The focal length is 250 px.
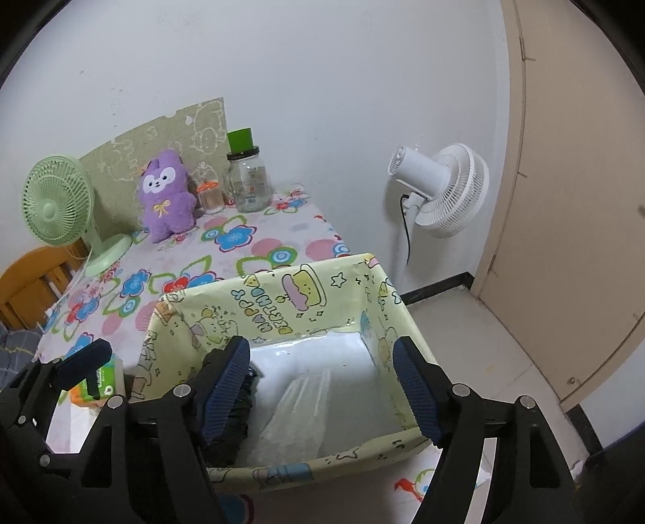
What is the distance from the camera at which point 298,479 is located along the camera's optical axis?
0.087 m

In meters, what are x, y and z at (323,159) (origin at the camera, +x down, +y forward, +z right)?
(-0.328, 0.641, 0.009)

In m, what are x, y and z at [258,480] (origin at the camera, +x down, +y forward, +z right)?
(0.095, 0.084, -0.029)

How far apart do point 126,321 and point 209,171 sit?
17.14 inches

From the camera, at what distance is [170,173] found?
465mm

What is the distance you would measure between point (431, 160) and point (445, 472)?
682 millimetres

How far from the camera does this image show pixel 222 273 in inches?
14.45

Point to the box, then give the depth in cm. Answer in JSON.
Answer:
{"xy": [282, 298], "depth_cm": 21.2}

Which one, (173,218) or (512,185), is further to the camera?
(512,185)

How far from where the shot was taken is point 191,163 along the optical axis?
0.533 m

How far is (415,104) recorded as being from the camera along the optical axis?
592 mm

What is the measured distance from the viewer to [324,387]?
21.2 cm

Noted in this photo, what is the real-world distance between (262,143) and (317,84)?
0.218 metres

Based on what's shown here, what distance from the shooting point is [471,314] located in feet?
3.679

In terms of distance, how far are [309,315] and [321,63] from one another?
632mm

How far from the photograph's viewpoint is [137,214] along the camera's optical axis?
0.551 metres

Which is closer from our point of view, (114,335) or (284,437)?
(284,437)

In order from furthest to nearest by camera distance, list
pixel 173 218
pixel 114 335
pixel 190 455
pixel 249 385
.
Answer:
pixel 173 218
pixel 114 335
pixel 249 385
pixel 190 455
